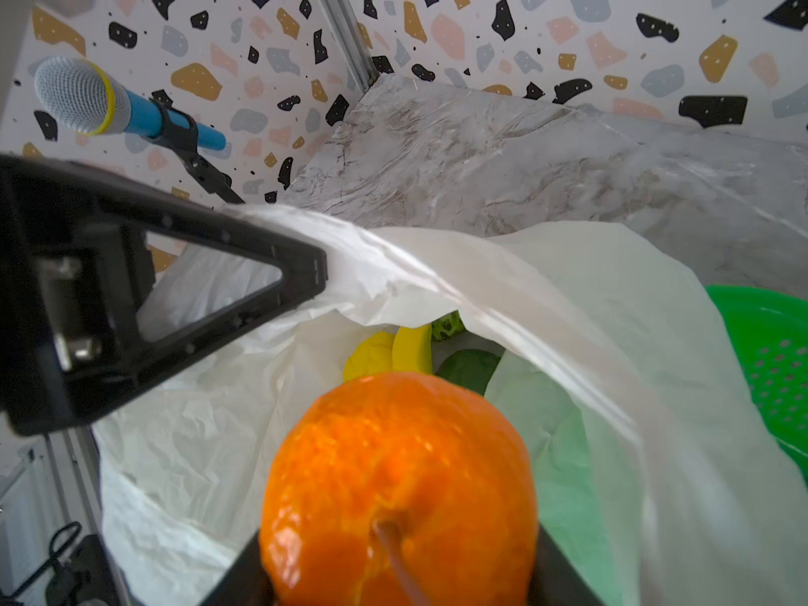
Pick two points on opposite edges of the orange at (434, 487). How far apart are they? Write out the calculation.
True span ≈ 5.5 cm
Opposite edges: (265, 487), (534, 487)
Span in the image = 534 - 265 = 269 px
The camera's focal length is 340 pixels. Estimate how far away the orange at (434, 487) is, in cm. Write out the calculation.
Distance = focal length × true span / span in the image = 340 × 5.5 / 269 = 7.0 cm
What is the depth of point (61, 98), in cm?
25.6
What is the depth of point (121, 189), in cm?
8.9
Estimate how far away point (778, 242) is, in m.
0.289
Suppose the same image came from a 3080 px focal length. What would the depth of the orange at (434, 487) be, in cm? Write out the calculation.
Distance = focal length × true span / span in the image = 3080 × 5.5 / 269 = 63.0 cm
